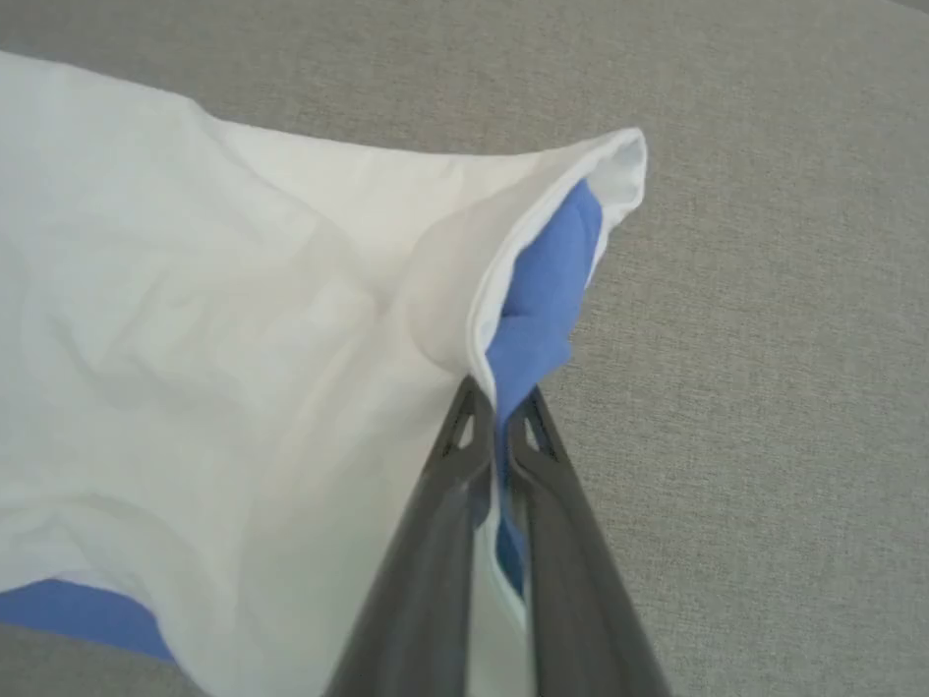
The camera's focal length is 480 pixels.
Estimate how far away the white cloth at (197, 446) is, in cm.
17.4
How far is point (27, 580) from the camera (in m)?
0.157
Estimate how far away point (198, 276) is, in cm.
17.5
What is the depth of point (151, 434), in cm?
16.7
